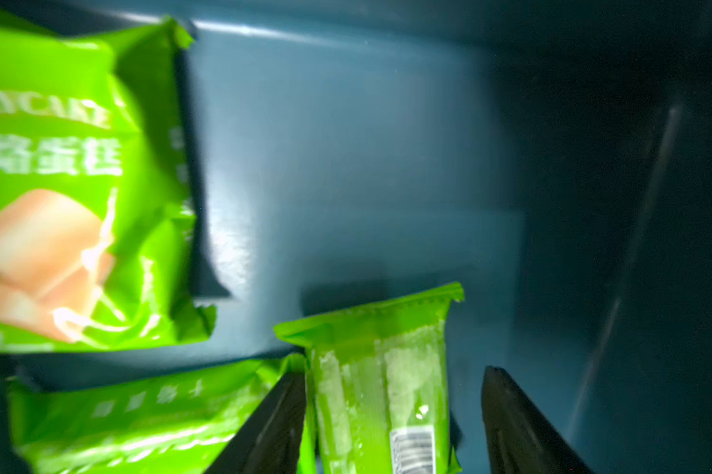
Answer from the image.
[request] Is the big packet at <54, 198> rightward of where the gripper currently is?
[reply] nope
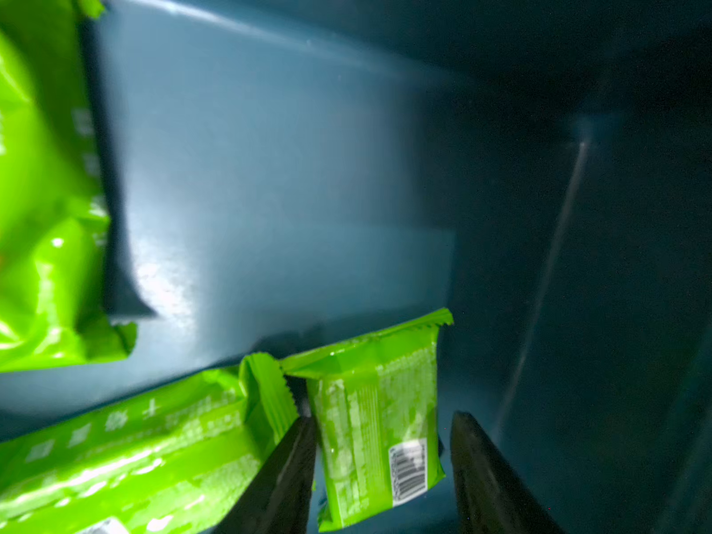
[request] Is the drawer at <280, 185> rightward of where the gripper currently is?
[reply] nope
